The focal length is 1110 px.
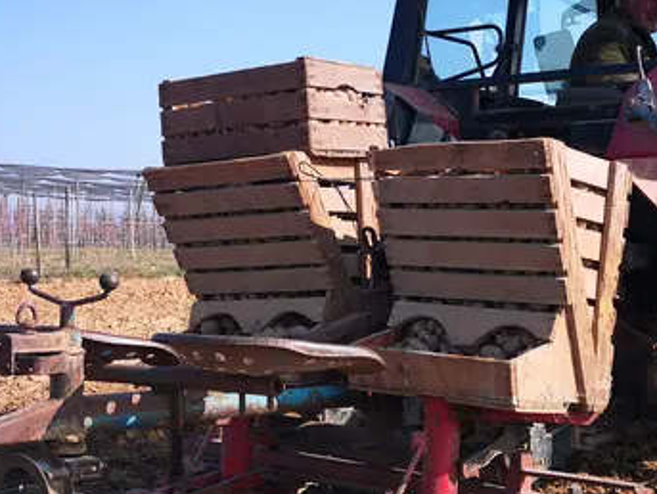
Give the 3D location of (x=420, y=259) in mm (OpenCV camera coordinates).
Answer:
(282, 39, 3385)

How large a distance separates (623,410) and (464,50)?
1866 mm

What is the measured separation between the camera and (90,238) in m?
39.3

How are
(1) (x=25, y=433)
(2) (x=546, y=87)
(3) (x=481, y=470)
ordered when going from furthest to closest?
(2) (x=546, y=87) > (3) (x=481, y=470) > (1) (x=25, y=433)

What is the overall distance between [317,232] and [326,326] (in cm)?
32

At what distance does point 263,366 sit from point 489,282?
71cm

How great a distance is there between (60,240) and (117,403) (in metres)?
36.6

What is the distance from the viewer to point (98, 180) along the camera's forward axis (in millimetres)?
30981

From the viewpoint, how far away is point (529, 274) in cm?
316

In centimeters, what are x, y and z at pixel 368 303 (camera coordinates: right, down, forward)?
(14, 19, 379)

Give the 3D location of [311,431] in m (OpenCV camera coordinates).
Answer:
(-0.06, 0.68, 4.07)

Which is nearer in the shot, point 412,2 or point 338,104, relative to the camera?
point 338,104

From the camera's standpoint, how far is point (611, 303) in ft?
10.8

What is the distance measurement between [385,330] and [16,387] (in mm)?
5245

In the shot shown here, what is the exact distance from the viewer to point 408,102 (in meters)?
4.79

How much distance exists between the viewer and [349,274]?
3811 mm

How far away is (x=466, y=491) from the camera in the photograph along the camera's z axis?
3522mm

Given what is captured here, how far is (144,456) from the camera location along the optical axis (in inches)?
225

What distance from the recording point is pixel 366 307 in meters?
3.79

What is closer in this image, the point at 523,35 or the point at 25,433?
the point at 25,433

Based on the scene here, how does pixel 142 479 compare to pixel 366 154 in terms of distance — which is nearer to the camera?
pixel 366 154

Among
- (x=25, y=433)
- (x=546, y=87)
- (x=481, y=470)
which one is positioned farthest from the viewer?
(x=546, y=87)

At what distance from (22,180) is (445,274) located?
26.5 metres
